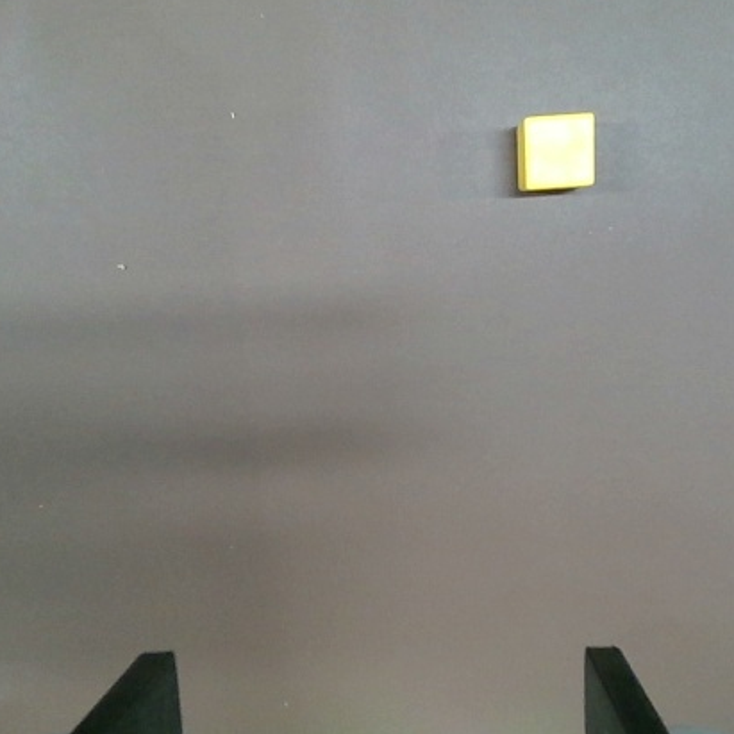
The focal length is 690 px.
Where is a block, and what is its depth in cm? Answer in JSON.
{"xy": [556, 141], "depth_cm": 50.3}
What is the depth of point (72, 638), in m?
0.670
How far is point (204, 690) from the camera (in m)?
0.682
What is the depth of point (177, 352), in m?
0.591
